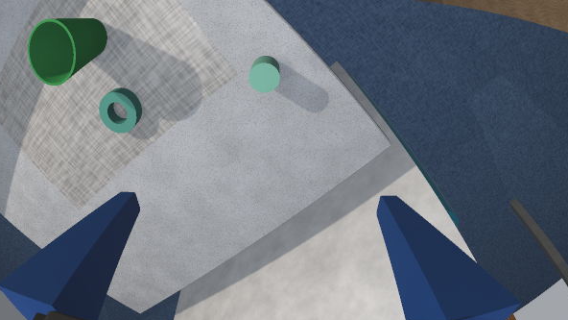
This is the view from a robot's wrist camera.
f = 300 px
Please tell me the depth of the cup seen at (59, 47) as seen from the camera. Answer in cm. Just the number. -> 28.2
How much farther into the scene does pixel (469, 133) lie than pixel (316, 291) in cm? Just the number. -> 89.8
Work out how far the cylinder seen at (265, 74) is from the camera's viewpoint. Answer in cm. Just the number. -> 31.3
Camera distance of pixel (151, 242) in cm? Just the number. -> 50.8
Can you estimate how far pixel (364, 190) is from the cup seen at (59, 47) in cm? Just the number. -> 55.4
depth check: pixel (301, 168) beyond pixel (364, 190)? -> No.
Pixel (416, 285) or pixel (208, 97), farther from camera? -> pixel (208, 97)
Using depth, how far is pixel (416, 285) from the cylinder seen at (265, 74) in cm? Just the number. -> 27.4
